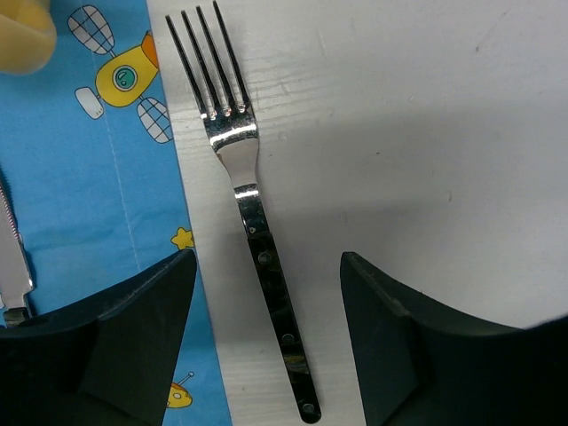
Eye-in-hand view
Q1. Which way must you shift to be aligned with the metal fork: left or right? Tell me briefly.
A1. Left for the metal fork.

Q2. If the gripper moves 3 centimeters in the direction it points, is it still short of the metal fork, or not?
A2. Yes

